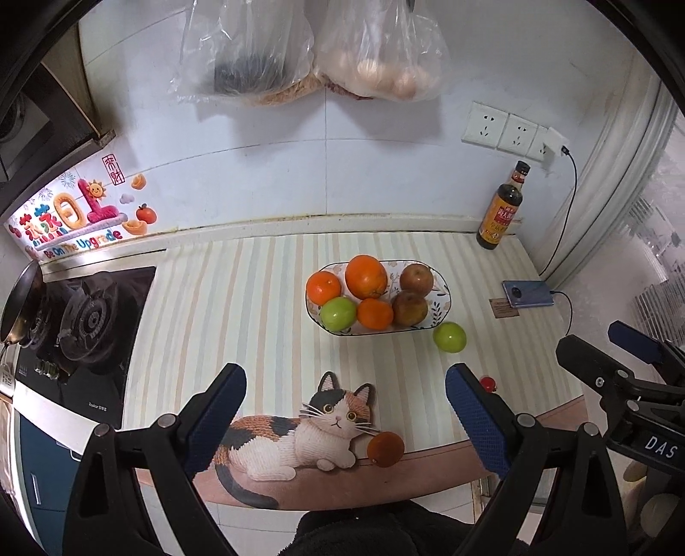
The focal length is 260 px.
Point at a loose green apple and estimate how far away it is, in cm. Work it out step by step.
Position in the image: (450, 337)
Edge pixels: (449, 321), (449, 353)
Size in pixels = 353 − 321 = 32 px
Real size ≈ 5.5 cm
Distance = focal length × real size / size in pixels = 260 × 5.5 / 32 = 44.7 cm
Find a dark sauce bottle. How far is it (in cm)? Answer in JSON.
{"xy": [501, 210], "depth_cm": 50.2}
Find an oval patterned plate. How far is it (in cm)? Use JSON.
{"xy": [441, 300], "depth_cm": 49.1}
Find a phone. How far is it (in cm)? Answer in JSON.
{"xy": [528, 293], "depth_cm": 52.3}
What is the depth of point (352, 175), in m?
0.49
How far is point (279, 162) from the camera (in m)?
0.45
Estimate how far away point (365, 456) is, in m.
0.35
